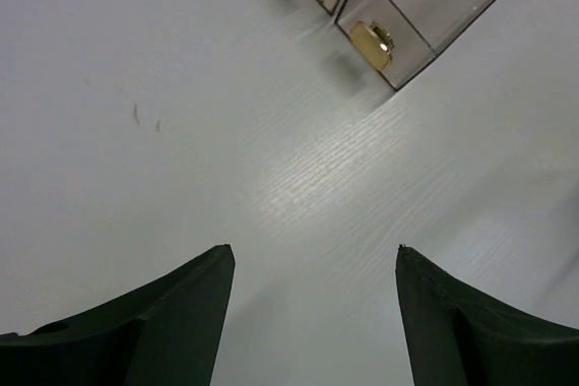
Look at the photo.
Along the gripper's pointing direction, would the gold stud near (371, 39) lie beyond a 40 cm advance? no
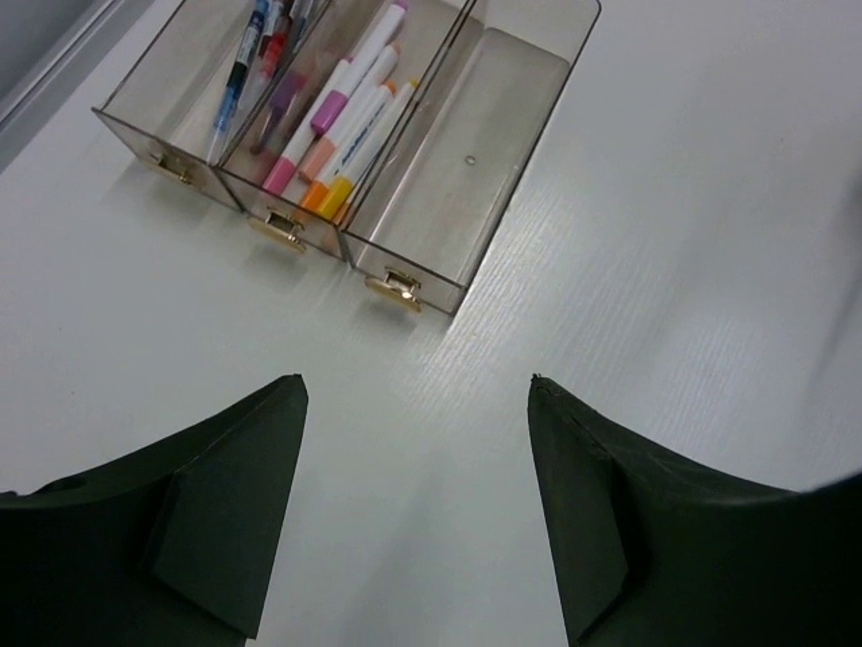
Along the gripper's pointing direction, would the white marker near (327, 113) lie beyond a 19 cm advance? yes
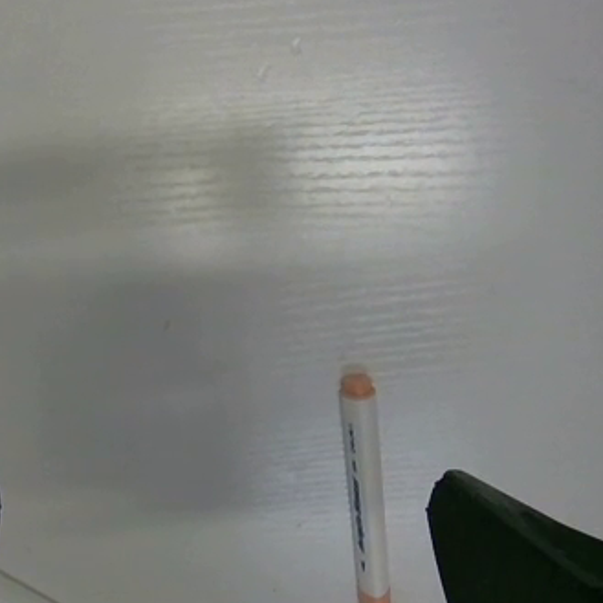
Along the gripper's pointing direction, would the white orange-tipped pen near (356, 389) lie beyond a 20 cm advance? no
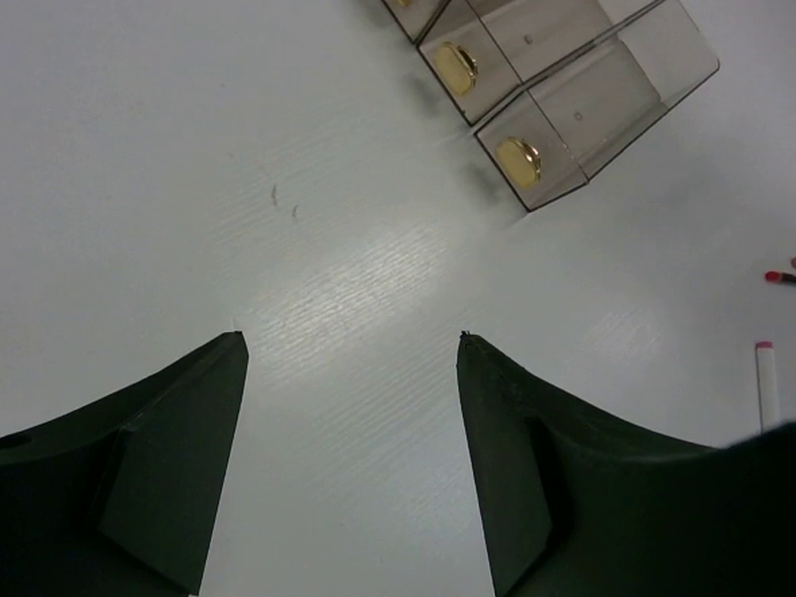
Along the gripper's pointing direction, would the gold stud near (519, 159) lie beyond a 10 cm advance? yes
